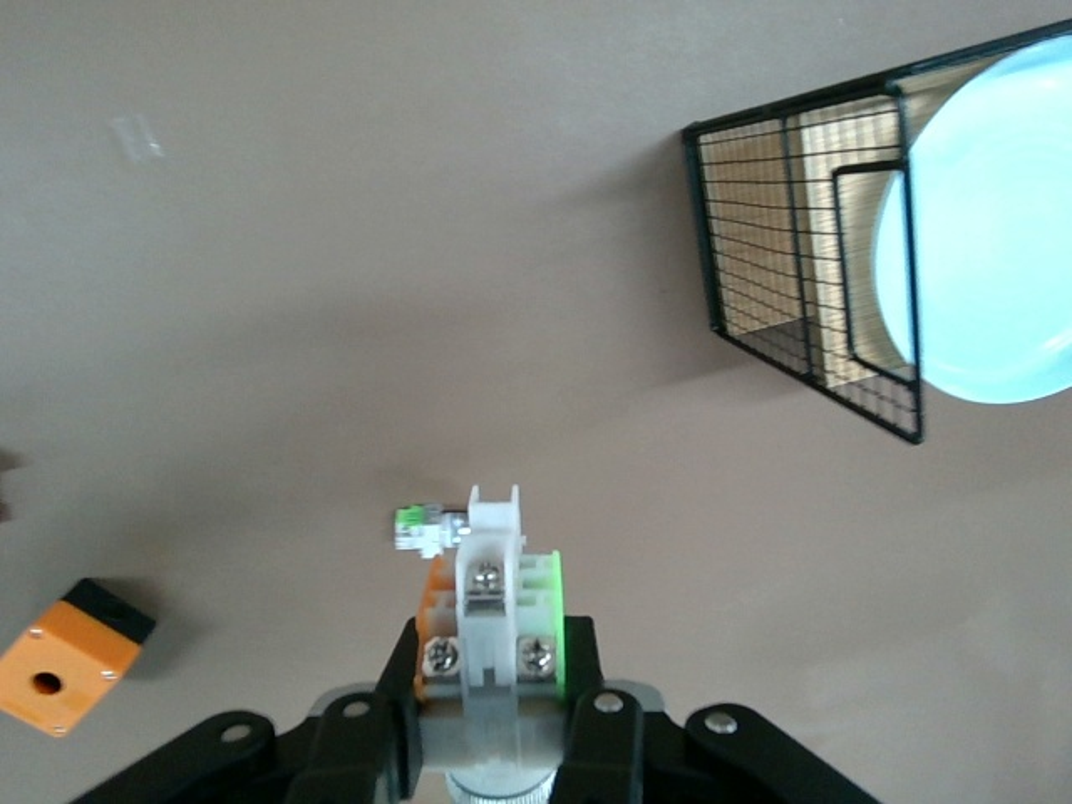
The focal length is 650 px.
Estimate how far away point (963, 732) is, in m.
0.710
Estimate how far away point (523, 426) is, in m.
0.528
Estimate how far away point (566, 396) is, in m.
0.524
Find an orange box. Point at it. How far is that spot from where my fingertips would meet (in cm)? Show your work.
Where the fingertips would meet: pixel (500, 654), depth ≈ 16.4 cm
Orange box: pixel (64, 654), depth ≈ 47.2 cm
Ahead = object depth - fingertip depth = 47.2 - 16.4 = 30.8 cm
Right of the fingertips ≈ -34.0 cm
Down from the fingertips ≈ 11.7 cm
Distance = √(ahead² + right² + down²) = √(30.8² + (-34.0)² + 11.7²) = 47.3 cm
